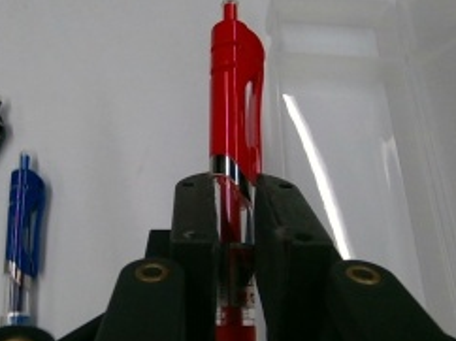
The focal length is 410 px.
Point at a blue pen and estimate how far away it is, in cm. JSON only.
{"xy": [27, 191], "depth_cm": 18.9}
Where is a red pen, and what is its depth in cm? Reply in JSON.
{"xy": [238, 51], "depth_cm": 11.6}
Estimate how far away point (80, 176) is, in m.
0.204
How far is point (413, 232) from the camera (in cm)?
20.1
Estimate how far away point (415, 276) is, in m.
0.193
